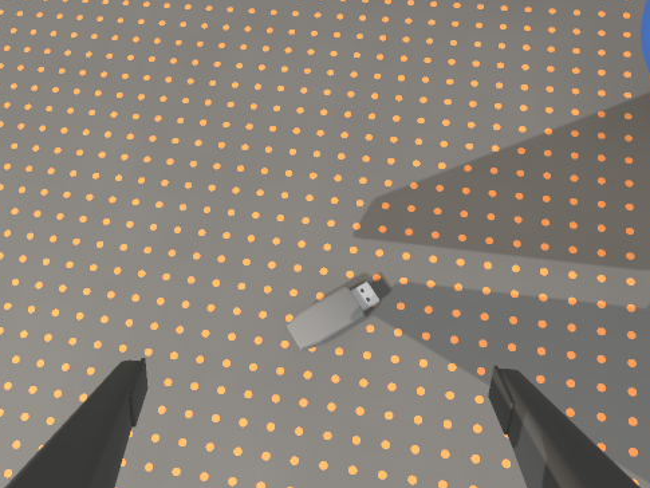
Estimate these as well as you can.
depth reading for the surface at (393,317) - 22.7 centimeters
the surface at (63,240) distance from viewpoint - 24.4 centimeters
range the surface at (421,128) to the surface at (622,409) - 11.8 centimeters
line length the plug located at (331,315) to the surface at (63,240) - 10.4 centimeters
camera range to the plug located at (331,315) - 22.2 centimeters
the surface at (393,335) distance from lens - 22.5 centimeters
